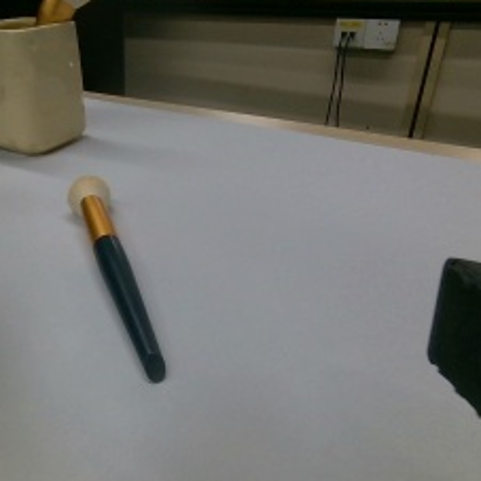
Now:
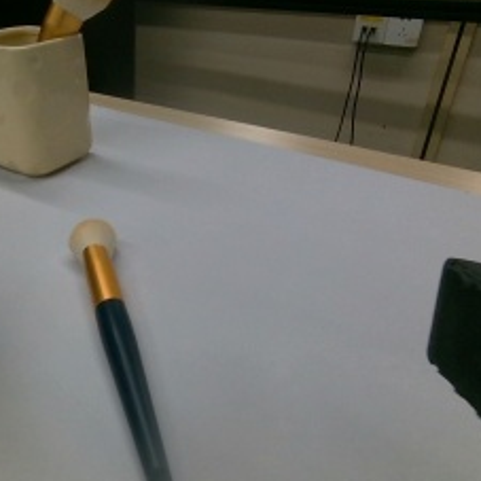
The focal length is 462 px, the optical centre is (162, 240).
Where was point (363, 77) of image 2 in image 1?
[345, 79]
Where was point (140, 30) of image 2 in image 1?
[129, 43]
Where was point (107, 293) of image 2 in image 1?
[102, 231]
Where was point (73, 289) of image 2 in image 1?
[72, 237]
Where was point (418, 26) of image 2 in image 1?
[395, 29]
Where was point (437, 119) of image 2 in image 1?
[418, 118]
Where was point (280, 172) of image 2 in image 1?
[263, 145]
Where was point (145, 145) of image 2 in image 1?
[136, 127]
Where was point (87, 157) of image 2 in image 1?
[82, 139]
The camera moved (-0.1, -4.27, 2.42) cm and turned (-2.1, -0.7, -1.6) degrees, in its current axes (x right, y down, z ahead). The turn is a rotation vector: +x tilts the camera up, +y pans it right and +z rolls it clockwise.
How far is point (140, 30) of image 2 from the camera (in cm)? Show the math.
In image 1: (129, 43)
Lens distortion: small
Corrected for the turn = (129, 43) rotated by (2.1, 0.7, 1.6) degrees = (140, 22)
Parallax in y = 22 - 30 = -8 px, too small to triangulate
Depth ≈ 168.1 cm
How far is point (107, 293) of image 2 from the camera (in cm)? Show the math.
In image 1: (102, 231)
Lens distortion: small
Corrected for the turn = (102, 231) rotated by (2.1, 0.7, 1.6) degrees = (108, 212)
Parallax in y = 212 - 293 = -81 px
Pixels from centre = 212 - 240 = -28 px
Depth = (focal length × move down - pixels from centre × move ahead) / parallax = (462 × (-4.27) - (-28) × 2.42) / (-81) = (-1972.74 - (-67.76)) / (-81) = -1904.98 / (-81) = 23.5 cm
